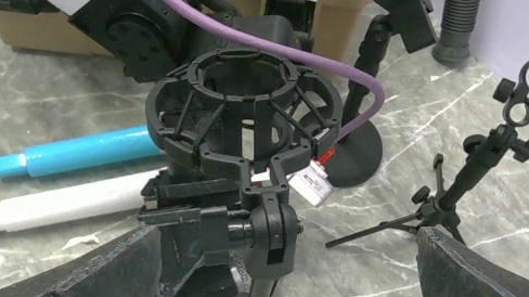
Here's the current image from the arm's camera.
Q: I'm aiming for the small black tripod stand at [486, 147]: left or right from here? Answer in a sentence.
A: I'm going with right.
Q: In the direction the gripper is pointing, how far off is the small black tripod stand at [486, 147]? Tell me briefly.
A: 182 mm or so.
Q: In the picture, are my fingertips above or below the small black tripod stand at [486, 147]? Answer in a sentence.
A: The fingertips appear below the small black tripod stand at [486, 147] in the picture.
